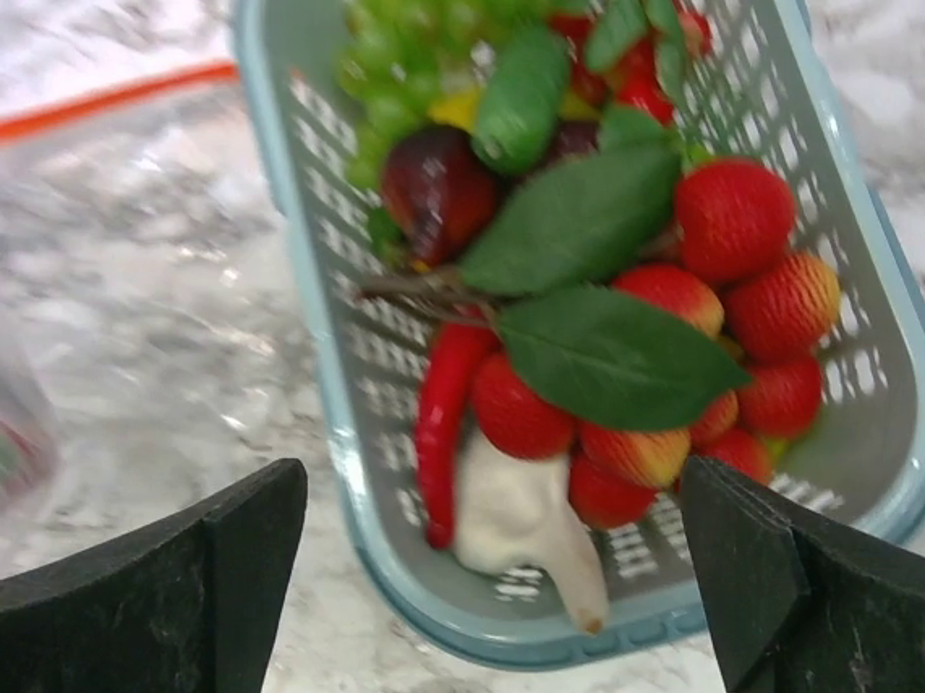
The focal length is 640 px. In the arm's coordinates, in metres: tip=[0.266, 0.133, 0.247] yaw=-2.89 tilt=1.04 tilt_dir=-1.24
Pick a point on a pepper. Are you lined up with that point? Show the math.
Pepper: at (462, 347)
Where the gripper would land, going straight down: (531, 477)
Gap right in the picture ≈ -0.025 m
Gap up in the picture ≈ 0.048 m
Picture right, in the arm's axes = (cos(yaw), sin(yaw)) = (cos(-2.89), sin(-2.89)) = (-0.969, -0.249)
Picture up, in the arm's axes = (-sin(yaw), cos(yaw)) = (0.249, -0.969)
Move = gap right × picture right + gap up × picture up = -0.025 × (-0.969, -0.249) + 0.048 × (0.249, -0.969) = (0.036, -0.040) m
New position = tip + move = (0.266, 0.133) + (0.036, -0.040) = (0.302, 0.093) m
Distance to move = √(0.036² + (-0.040)²) = 0.054 m
Lined up (within 0.02 m)? 0.054 ≥ 0.02, so no
